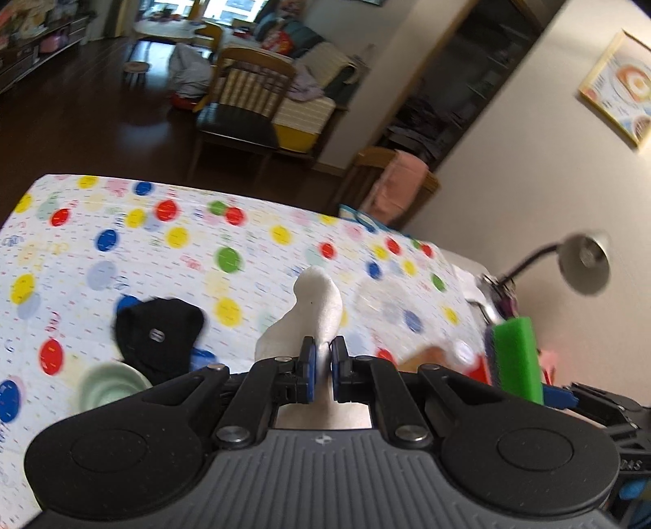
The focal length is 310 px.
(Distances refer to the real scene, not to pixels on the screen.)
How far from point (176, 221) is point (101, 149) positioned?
155.7cm

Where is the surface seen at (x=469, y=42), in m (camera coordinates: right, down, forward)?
(1.711, -2.637, 2.476)

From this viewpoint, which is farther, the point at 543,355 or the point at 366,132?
the point at 366,132

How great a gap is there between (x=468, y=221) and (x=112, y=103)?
8.217 ft

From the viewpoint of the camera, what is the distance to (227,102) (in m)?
1.465

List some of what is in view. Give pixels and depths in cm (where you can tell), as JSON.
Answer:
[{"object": "dotted table", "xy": [121, 244], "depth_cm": 38.1}, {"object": "white cloth", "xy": [317, 309]}]

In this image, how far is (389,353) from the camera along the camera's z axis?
0.491m

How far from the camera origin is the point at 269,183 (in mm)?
1802

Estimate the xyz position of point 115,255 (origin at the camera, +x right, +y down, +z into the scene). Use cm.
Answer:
(-29.8, -2.1, 36.6)

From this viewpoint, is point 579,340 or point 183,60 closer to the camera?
point 579,340

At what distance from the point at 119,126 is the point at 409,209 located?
191.0 cm

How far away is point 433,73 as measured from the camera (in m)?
3.118

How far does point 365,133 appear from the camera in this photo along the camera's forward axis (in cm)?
203.7

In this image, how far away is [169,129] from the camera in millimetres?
1761

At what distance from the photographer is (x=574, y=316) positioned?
0.656 meters

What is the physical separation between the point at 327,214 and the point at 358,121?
1.170m

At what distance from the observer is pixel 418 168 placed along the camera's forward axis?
1083 millimetres

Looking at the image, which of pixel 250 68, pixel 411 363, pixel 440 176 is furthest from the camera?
pixel 250 68
